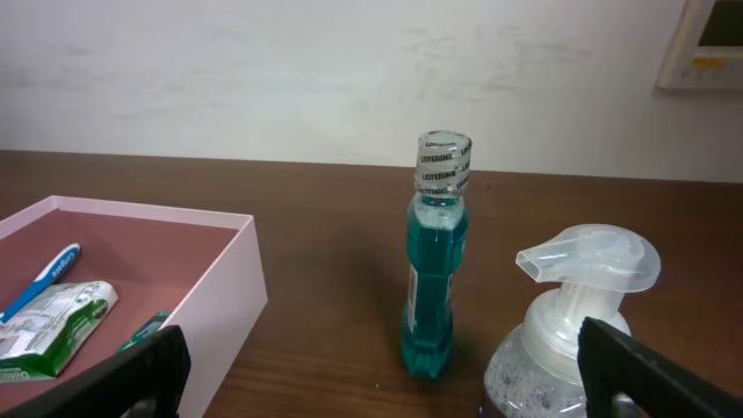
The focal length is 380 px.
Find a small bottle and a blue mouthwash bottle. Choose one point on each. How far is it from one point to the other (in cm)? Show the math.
Small bottle: pixel (597, 257), depth ≈ 13.9 cm
Blue mouthwash bottle: pixel (437, 210), depth ≈ 21.7 cm
Difference in the image plane ≈ 4.8 cm
Depth difference = 21.7 − 13.9 = 7.8 cm
Straight-line distance = √(difference in the image plane² + depth difference²) = √(4.8² + 7.8²) = 9.2 cm
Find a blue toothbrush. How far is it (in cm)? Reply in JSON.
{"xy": [60, 262], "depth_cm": 33.5}
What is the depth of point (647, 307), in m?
0.346
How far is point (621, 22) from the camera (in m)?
0.481
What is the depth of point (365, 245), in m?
0.432
